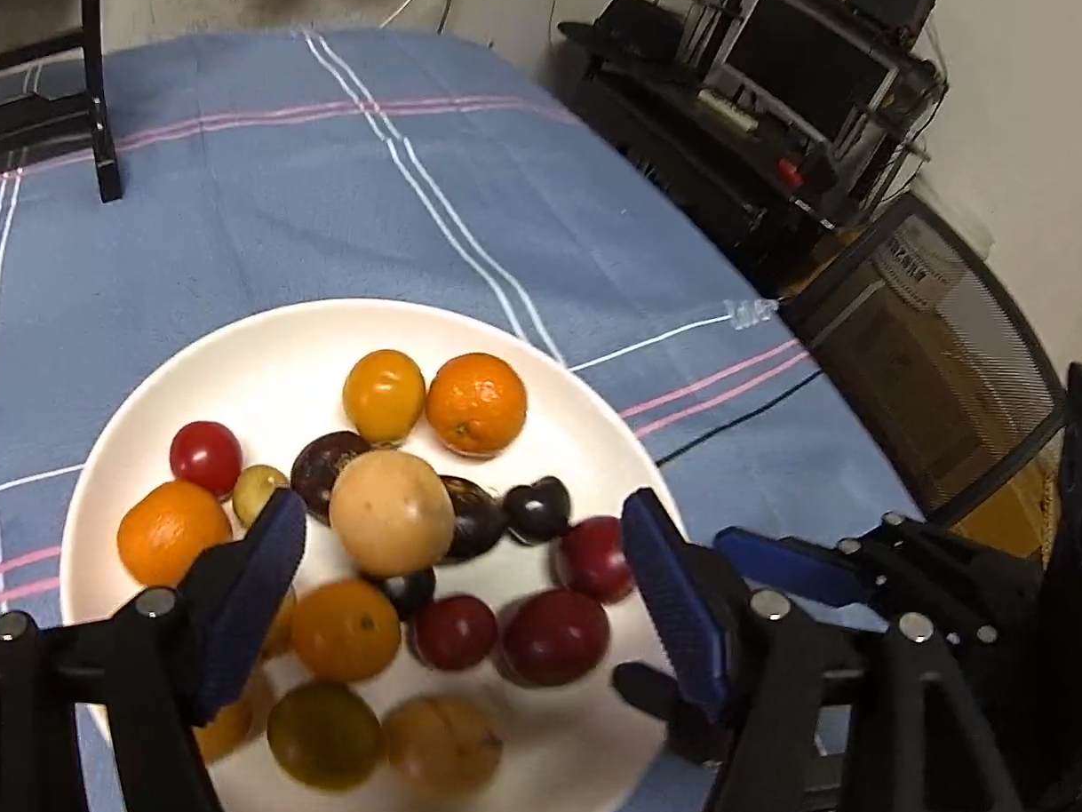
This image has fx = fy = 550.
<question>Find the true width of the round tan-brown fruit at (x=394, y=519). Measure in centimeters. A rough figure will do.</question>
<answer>4 cm</answer>
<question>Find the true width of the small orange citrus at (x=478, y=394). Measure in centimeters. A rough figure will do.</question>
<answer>4 cm</answer>
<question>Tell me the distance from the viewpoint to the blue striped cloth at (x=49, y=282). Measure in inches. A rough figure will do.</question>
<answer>10 in</answer>
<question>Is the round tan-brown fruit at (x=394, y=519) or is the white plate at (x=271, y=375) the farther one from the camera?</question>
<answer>The white plate</answer>
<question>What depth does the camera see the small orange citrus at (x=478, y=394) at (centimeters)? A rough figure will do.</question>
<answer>23 cm</answer>
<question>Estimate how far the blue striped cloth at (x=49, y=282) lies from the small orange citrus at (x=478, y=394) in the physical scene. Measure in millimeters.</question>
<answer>262 mm</answer>
